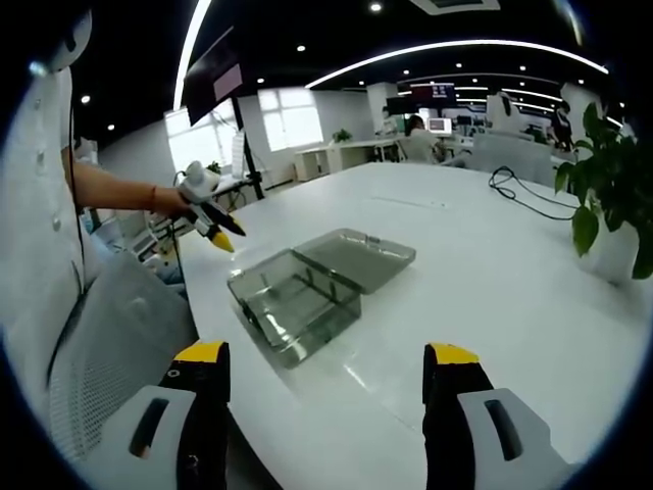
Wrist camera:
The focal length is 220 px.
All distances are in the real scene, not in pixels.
The vector from the spot at pixel column 359, row 151 to the spot at pixel column 389, row 154 has a length of 596mm.
The camera sees the spot at pixel column 250, row 345 at a depth of 239mm.
The depth of the spot at pixel column 499, row 325 is 181mm.
The spot at pixel column 450, row 283 appears at a camera distance of 266mm.
When the spot at pixel column 334, row 321 and the spot at pixel column 359, row 151 are compared by camera distance, the farther is the spot at pixel column 359, row 151.
Looking through the camera, the spot at pixel column 270, row 182 is about 4927mm away.
